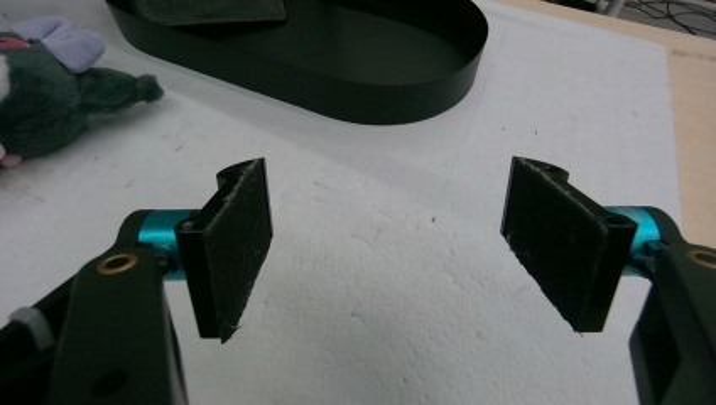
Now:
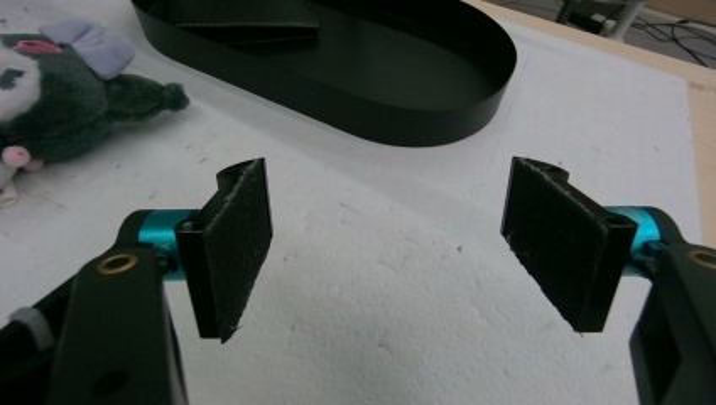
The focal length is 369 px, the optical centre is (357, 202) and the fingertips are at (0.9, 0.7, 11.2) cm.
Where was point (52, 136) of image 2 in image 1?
[25, 129]
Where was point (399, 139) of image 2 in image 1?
[374, 118]
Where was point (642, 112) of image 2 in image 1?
[620, 79]
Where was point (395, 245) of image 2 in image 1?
[369, 219]
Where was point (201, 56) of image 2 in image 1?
[174, 48]
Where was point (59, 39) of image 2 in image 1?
[29, 35]
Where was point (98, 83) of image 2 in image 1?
[69, 76]
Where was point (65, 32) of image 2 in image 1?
[34, 29]
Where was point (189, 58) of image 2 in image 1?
[162, 51]
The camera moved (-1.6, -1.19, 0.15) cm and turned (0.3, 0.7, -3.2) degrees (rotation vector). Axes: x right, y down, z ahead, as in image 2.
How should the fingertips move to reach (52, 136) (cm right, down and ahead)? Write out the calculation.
In image 1: (25, 129)
Lens distortion: small
With the camera's turn undone = (25, 129) rotated by (-0.3, -0.7, 3.2) degrees = (22, 111)
Parallax in x = 22 − 52 = -30 px
Pixels from centre = 22 − 357 = -335 px
Depth = (focal length × move right − pixels from centre × move ahead) / parallax = (369 × (-1.6) − (-335) × 0.15) / (-30) = (-590.4 − (-50.25)) / (-30) = -540.15 / (-30) = 18.0 cm
Right of the camera ≈ -15.1 cm
Down from the camera ≈ -3.3 cm
From the fingertips = (right, down, depth) − fingertips = (-15.1, -3.3, 18.0) − (0.9, 0.7, 11.2) = (-16.0, -4.0, 6.8) cm
Between the fingers? no
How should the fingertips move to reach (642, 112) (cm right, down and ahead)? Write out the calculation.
In image 1: (620, 79)
Lens distortion: small
With the camera's turn undone = (620, 79) rotated by (-0.3, -0.7, 3.2) degrees = (619, 97)
Parallax in x = 619 − 642 = -23 px
Pixels from centre = 619 − 357 = 262 px
Depth = (focal length × move right − pixels from centre × move ahead) / parallax = (369 × (-1.6) − 262 × 0.15) / (-23) = (-590.4 − 39.3) / (-23) = -629.7 / (-23) = 27.4 cm
Right of the camera ≈ 21.5 cm
Down from the camera ≈ -6.7 cm
From the fingertips = (right, down, depth) − fingertips = (21.5, -6.7, 27.4) − (0.9, 0.7, 11.2) = (20.6, -7.4, 16.2) cm
Between the fingers? no
